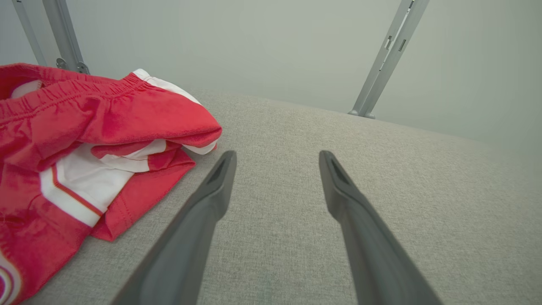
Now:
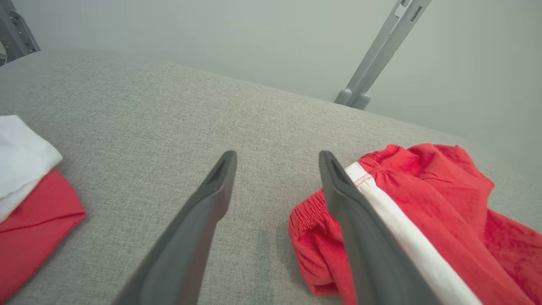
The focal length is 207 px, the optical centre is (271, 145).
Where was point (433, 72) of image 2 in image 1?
[426, 90]
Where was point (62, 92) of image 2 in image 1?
hidden
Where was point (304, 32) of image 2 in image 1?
[313, 66]
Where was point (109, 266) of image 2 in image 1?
hidden
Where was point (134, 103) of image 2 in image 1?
hidden
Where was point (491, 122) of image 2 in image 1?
[490, 130]
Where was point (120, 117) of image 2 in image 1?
hidden
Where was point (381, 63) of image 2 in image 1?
[380, 86]
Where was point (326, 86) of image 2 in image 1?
[335, 109]
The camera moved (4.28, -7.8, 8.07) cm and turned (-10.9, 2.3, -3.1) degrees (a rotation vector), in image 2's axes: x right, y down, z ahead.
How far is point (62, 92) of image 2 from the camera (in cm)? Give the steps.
In image 1: hidden, so can't triangulate
Depth ≈ 23.0 cm
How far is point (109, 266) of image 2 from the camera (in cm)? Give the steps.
In image 1: hidden, so can't triangulate
Depth ≈ 13.8 cm
